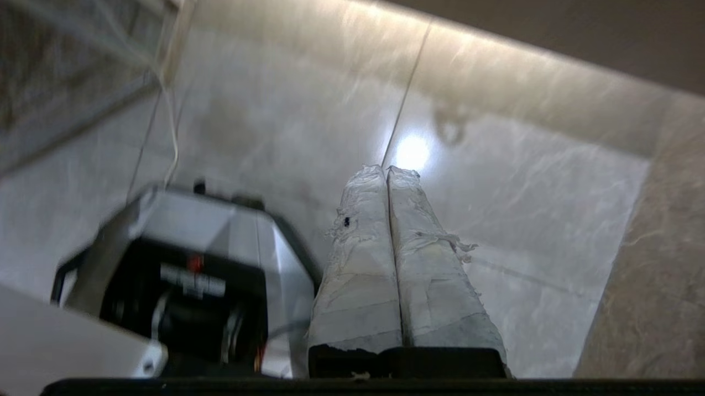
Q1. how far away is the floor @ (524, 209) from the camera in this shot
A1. ~77.4 centimetres

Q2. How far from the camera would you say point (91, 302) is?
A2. ~64.1 centimetres

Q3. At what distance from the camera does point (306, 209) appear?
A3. ~81.8 centimetres

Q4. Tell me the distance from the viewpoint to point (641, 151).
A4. ~74.8 centimetres

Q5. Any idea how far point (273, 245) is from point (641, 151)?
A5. ~77.7 centimetres

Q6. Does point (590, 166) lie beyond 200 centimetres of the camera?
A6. no

